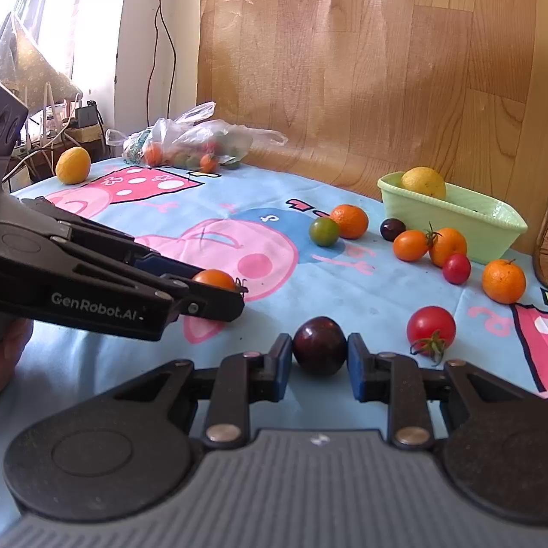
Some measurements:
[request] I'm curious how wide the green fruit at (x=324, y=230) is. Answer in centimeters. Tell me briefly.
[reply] It measures about 2.7 cm.
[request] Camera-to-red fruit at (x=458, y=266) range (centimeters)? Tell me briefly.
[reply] 24.9 cm from the camera.
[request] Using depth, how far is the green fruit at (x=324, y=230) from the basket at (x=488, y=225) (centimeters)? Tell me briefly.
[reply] Around 15.9 cm, point to point.
